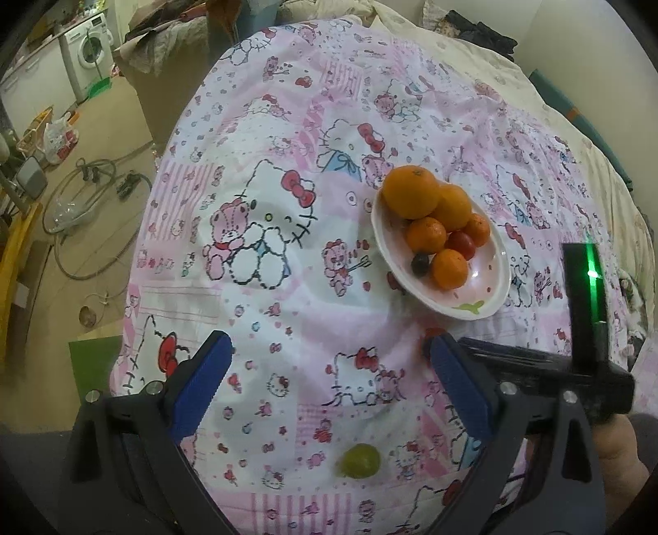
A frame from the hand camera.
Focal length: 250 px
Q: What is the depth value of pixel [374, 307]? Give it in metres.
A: ~0.23 metres
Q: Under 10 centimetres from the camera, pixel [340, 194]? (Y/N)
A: N
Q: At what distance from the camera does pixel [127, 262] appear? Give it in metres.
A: ~0.67 metres
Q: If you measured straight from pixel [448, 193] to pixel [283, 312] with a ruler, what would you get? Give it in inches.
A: ~9 inches
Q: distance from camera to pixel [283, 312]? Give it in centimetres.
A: ~20 centimetres
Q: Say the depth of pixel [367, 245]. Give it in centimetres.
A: ~25 centimetres
